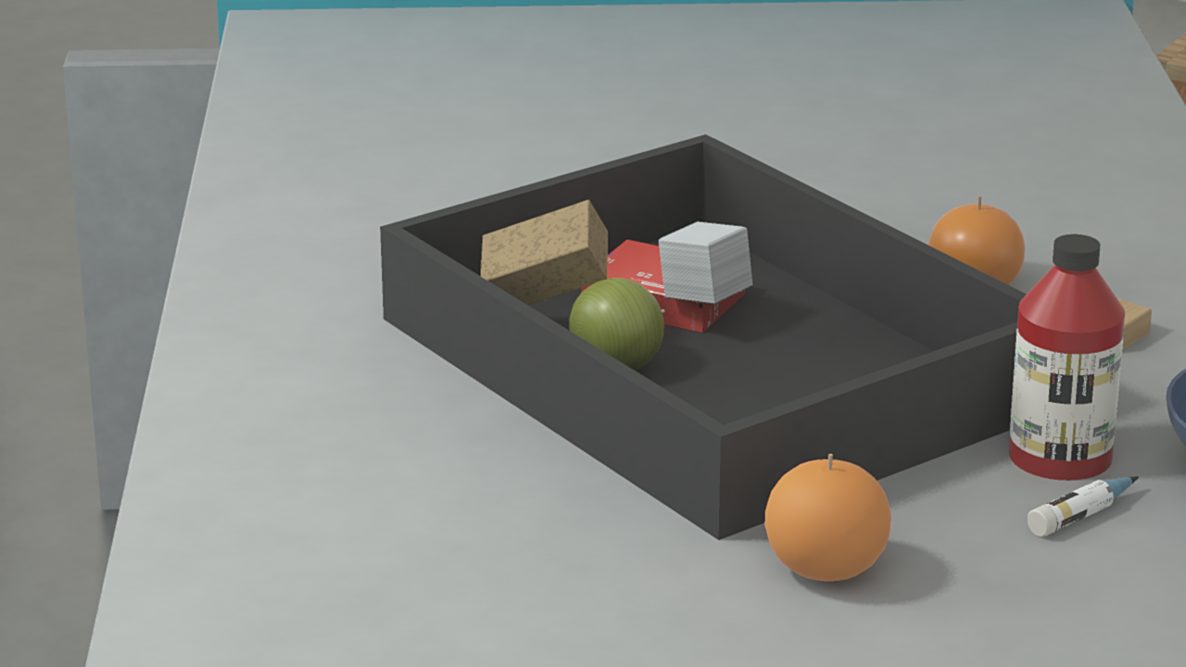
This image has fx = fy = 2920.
The camera sees the bottle at x=1067, y=368 at a depth of 1.90 m.
From where the picture was taken, point x=819, y=238 is about 2.18 m away.
The distance separating the bottle at x=1067, y=368 and the marker at x=1076, y=505 is roughly 0.09 m.
The depth of the marker at x=1076, y=505 is 1.88 m.
